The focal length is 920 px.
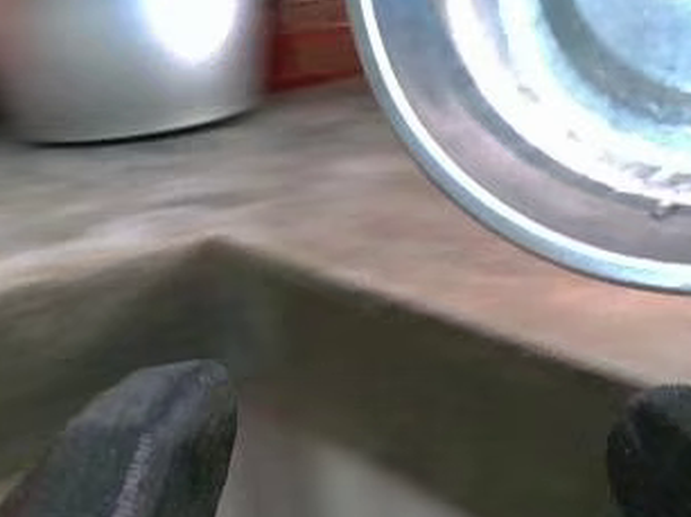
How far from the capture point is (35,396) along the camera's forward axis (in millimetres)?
378

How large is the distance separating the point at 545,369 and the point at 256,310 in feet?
0.57

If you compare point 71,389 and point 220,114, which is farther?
point 220,114

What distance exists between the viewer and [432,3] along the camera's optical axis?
208mm

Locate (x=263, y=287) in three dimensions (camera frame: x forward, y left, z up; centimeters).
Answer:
(41.3, 3.7, -1.4)

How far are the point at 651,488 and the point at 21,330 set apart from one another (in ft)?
1.06

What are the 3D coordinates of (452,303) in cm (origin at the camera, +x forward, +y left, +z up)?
(33.0, -3.9, -1.7)

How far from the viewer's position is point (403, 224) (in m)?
0.43

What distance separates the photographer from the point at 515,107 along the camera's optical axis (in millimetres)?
200

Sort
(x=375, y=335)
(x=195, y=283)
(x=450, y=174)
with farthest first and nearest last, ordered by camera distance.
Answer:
(x=195, y=283), (x=375, y=335), (x=450, y=174)

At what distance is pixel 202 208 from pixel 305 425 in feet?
0.42

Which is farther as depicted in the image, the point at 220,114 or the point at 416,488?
the point at 220,114

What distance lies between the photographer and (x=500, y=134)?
196 mm

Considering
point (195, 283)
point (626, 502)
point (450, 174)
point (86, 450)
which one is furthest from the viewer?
point (195, 283)

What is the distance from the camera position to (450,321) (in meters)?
0.32

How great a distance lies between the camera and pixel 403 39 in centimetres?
19.9

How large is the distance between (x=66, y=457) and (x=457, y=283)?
281 mm

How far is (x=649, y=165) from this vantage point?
183mm

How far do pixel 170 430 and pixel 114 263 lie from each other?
0.34 m

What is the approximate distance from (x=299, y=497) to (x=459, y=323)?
20.2 centimetres

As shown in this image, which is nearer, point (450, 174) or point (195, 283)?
point (450, 174)

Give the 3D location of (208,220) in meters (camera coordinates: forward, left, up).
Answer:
(0.465, 0.069, 0.019)

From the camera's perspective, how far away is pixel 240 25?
2.091 ft
